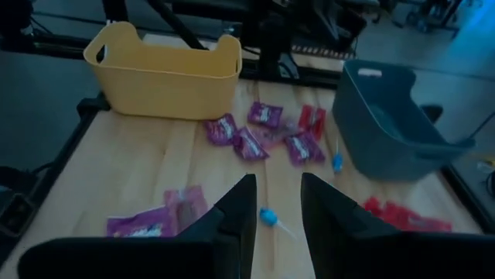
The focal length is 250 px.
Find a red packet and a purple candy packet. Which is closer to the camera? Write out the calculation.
Red packet: pixel (313, 115), depth ≈ 59.0 cm
Purple candy packet: pixel (248, 148), depth ≈ 47.3 cm
Compare the depths: 47.3 < 59.0
Answer: purple candy packet
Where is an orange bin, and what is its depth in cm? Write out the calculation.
Location: (164, 81)
Endpoints: (88, 63), (236, 82)
Span in pixels = sqrt((236 - 88)^2 + (82 - 63)^2) = 149 px
Real span ≈ 24.5 cm
Depth = focal length * real span / span in pixels = 250 * 24.5 / 149 = 41.1 cm
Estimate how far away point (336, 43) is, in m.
0.310
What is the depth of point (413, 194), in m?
0.478
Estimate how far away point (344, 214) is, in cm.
6.9
